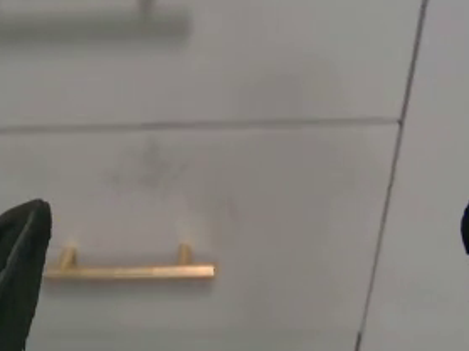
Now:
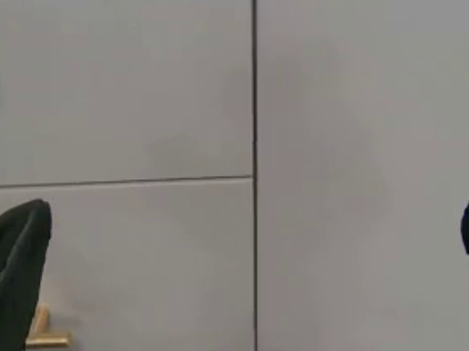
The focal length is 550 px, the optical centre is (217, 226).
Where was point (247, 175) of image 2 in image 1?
[396, 120]
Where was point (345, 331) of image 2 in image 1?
[452, 274]
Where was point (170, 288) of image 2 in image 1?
[303, 227]
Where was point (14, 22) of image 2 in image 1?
out of view
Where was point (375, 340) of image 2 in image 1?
out of view
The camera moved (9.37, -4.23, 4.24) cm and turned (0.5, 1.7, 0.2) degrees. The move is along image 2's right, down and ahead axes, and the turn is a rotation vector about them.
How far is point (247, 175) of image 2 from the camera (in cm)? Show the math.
Same point in image 1: (396, 120)
Lens distortion: small
Corrected for the turn = (396, 120) rotated by (-0.5, -1.7, -0.2) degrees = (377, 125)
Parallax in x = 377 − 247 = 130 px
Pixels from centre = 377 − 217 = 160 px
Depth = (focal length × move right − pixels from centre × move ahead) ÷ parallax = (550 × 9.37 − 160 × 4.24) ÷ 130 = (5153.5 − 678.4) ÷ 130 = 4475.1 ÷ 130 = 34.4 cm
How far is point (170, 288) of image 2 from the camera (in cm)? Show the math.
Same point in image 1: (303, 227)
Lens distortion: small
Corrected for the turn = (303, 227) rotated by (-0.5, -1.7, -0.2) degrees = (286, 232)
Parallax in x = 286 − 170 = 116 px
Pixels from centre = 286 − 217 = 69 px
Depth = (focal length × move right − pixels from centre × move ahead) ÷ parallax = (550 × 9.37 − 69 × 4.24) ÷ 116 = (5153.5 − 292.56) ÷ 116 = 4860.94 ÷ 116 = 41.9 cm
